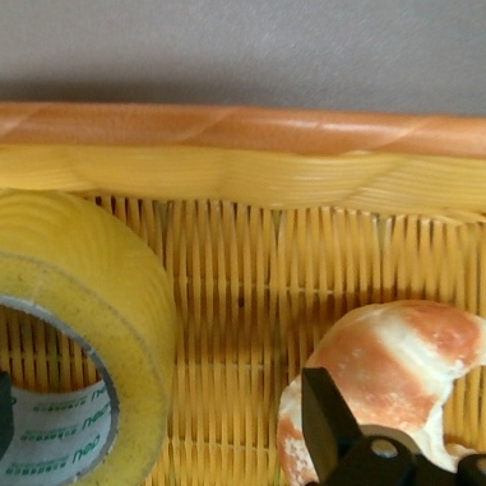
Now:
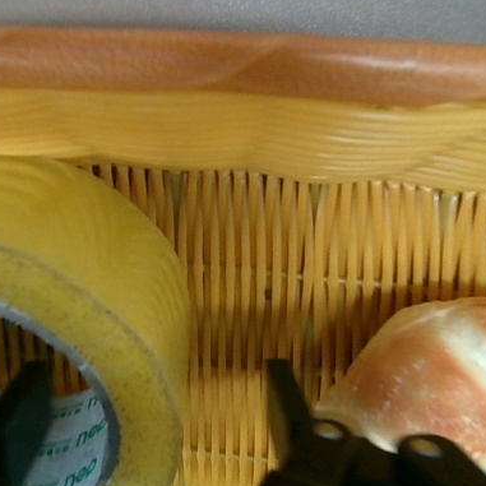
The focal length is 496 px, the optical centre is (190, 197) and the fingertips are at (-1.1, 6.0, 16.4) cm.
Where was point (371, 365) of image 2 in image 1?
[323, 356]
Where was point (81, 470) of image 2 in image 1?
[87, 445]
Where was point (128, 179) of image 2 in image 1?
[124, 207]
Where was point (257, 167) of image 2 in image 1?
[228, 197]
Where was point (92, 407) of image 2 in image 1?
[95, 399]
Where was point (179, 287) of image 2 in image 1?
[166, 295]
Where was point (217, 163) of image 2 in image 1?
[196, 194]
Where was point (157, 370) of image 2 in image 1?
[147, 353]
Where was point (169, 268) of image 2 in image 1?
[158, 279]
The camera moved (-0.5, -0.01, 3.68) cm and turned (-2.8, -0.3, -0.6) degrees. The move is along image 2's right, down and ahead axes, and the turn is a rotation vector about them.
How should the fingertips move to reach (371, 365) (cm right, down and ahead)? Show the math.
Same point in image 1: (323, 356)
Lens distortion: small
Without the rotation = (323, 356) rotated by (2.8, 0.3, 0.6) degrees = (322, 331)
Shift in x = 322 - 371 = -49 px
Pixels from centre = 322 - 190 = 132 px
Depth = (focal length * move right - pixels from centre * move ahead) / shift = (496 * (-0.5) - 132 * 3.68) / (-49) = (-248 - 485.76) / (-49) = -733.76 / (-49) = 15.0 cm
Right of the camera = (x - centre x) * depth / focal length = (371 - 190) * 15.0 / 496 = 5.5 cm
Down from the camera = (y - centre y) * depth / focal length = (365 - 197) * 15.0 / 496 = 5.1 cm
From the fingertips = (right, down, depth) - fingertips = (5.5, 5.1, 15.0) - (-1.1, 6.0, 16.4) = (6.6, -0.9, -1.4) cm
Between the fingers? no
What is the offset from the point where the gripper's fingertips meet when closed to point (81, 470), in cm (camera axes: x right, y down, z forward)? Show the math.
Same point in image 1: (87, 445)
Lens distortion: small
Without the rotation = (87, 445) rotated by (2.8, 0.3, 0.6) degrees = (90, 414)
Shift in y = 414 - 470 = -56 px
Pixels from centre = 414 - 197 = 217 px
Depth = (focal length * move down - pixels from centre * move ahead) / shift = (496 * (-0.01) - 217 * 3.68) / (-56) = (-4.96 - 798.56) / (-56) = -803.52 / (-56) = 14.3 cm
Right of the camera = (x - centre x) * depth / focal length = (81 - 190) * 14.3 / 496 = -3.1 cm
Down from the camera = (y - centre y) * depth / focal length = (470 - 197) * 14.3 / 496 = 7.9 cm
From the fingertips = (right, down, depth) - fingertips = (-3.1, 7.9, 14.3) - (-1.1, 6.0, 16.4) = (-2.0, 1.9, -2.1) cm
Between the fingers? maybe
